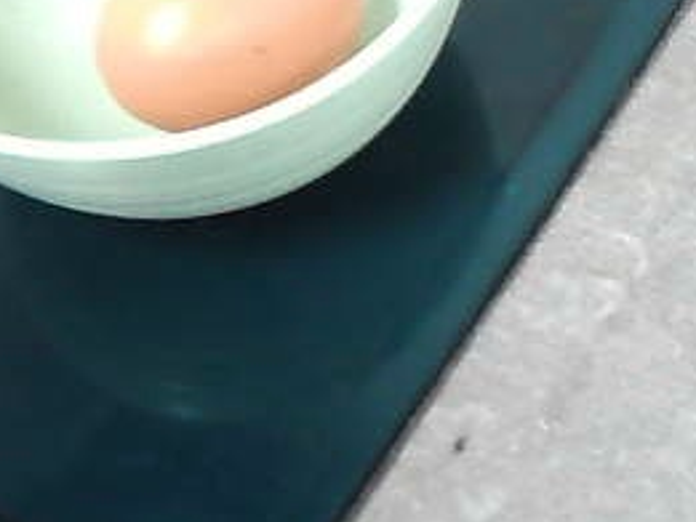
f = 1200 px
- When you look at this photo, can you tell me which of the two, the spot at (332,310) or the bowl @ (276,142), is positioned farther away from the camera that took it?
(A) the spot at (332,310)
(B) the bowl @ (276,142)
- A
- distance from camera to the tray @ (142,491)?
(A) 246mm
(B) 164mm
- A
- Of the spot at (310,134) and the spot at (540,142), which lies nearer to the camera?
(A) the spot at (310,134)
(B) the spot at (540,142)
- A
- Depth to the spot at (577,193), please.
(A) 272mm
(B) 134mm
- A
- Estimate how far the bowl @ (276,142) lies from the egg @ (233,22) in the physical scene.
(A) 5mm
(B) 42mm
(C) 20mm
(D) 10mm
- B
